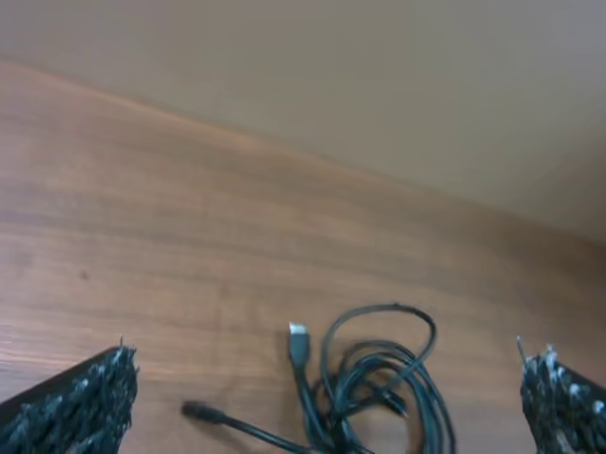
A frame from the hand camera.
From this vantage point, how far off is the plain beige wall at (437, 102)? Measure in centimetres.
Depth: 60.0 centimetres.
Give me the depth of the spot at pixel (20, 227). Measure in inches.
I'd estimate 14.8 inches.
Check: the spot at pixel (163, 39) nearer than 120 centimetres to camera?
yes
